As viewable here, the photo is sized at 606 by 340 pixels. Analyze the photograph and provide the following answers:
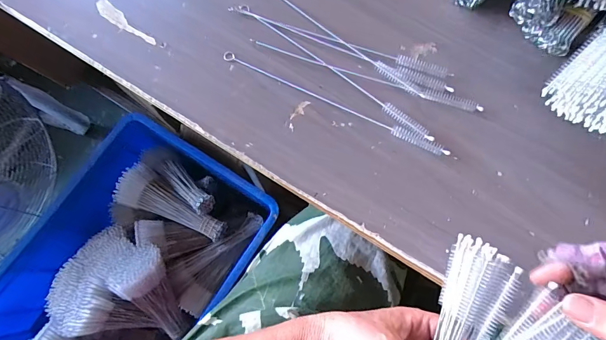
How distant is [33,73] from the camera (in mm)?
832

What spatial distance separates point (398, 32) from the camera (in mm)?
375

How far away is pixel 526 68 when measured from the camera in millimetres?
360

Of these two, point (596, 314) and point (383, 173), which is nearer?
point (596, 314)

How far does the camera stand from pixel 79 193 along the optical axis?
0.802 m

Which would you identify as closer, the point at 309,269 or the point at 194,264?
the point at 309,269

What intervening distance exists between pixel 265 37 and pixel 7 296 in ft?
2.758

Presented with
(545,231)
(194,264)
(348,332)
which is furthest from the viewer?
(194,264)

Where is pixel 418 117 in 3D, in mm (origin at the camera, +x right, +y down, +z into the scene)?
(110, -50, 346)

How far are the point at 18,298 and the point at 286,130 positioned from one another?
84.6 centimetres

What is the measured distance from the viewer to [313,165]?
0.340 meters

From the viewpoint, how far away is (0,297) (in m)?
0.775

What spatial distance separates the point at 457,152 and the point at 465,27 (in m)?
0.138

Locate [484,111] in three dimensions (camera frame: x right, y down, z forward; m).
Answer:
(0.174, -0.056, 0.348)

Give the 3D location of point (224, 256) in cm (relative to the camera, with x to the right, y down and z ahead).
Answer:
(-17.3, 19.1, 80.1)

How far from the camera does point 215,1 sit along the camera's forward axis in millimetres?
376

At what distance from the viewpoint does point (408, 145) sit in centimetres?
34.1

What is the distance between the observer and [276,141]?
34.3 centimetres

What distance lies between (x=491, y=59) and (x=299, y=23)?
0.645 ft

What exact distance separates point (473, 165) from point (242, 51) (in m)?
0.248

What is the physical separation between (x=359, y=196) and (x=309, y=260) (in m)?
0.110

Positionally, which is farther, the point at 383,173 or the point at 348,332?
the point at 383,173

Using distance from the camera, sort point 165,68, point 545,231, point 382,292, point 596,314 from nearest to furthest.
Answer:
point 596,314 → point 545,231 → point 165,68 → point 382,292
